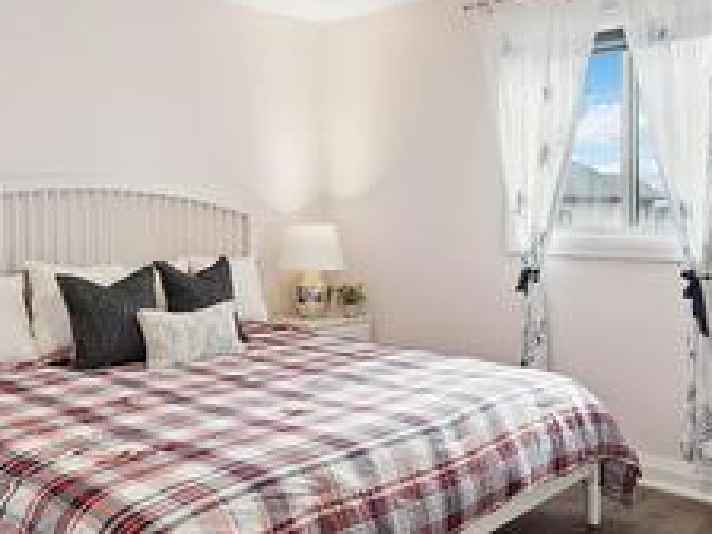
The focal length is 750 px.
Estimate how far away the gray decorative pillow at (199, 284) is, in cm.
343.0
